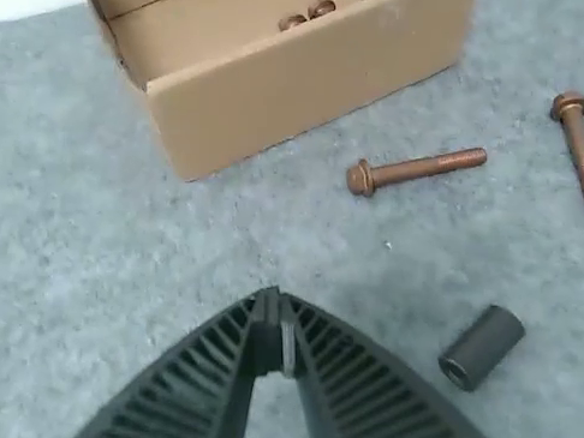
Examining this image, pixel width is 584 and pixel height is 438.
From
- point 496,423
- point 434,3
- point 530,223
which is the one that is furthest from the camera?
point 434,3

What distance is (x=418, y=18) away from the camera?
29.2 centimetres

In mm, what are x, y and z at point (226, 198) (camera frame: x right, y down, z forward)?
(-36, -11, 297)

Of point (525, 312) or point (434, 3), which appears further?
point (434, 3)

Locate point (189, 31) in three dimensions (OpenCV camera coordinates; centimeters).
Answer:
(-7.3, -13.3, 38.6)

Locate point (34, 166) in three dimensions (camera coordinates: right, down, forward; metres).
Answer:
(-0.151, -0.031, 0.326)

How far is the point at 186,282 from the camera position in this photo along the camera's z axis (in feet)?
0.879

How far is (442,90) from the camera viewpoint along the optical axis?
32.8 centimetres

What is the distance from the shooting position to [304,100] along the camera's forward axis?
303 millimetres

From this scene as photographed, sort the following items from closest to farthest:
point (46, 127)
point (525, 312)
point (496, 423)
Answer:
point (496, 423) < point (525, 312) < point (46, 127)

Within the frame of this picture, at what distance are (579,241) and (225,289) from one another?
0.567 feet

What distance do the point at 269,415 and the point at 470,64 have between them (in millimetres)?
245

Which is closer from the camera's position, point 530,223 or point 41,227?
point 530,223

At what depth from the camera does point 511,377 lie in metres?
0.225

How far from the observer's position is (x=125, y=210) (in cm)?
29.9

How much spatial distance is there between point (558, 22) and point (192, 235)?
0.276 meters

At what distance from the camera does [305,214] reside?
0.933ft

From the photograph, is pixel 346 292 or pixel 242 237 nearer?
pixel 346 292

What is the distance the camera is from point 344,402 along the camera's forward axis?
3.42 inches

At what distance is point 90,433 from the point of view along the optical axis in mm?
81

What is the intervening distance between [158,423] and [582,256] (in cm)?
23.2

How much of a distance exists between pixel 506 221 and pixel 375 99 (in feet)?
0.360

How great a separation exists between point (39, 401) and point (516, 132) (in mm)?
275
